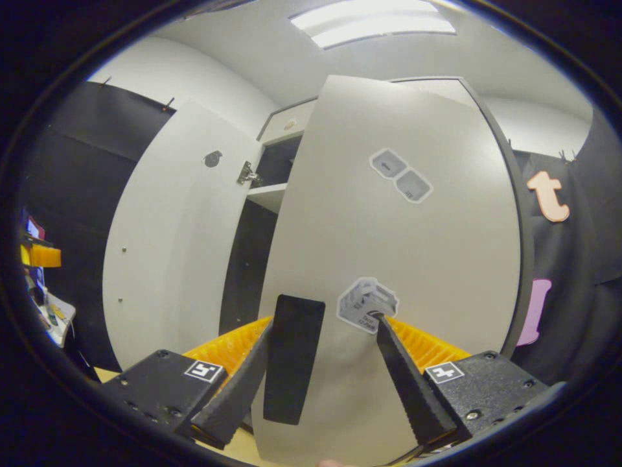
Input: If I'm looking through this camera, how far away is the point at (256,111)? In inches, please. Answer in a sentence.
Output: From where the picture was taken, the point at (256,111) is about 69 in away.
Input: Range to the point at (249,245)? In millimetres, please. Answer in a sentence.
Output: The depth of the point at (249,245) is 470 mm.
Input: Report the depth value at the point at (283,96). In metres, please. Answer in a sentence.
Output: Relative to the camera, the point at (283,96) sits at a depth of 1.70 m.
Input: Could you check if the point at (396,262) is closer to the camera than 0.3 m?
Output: yes
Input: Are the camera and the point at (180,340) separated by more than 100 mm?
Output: yes
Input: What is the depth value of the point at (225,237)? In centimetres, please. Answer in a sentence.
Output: Seen from the camera, the point at (225,237) lies at a depth of 41 cm.
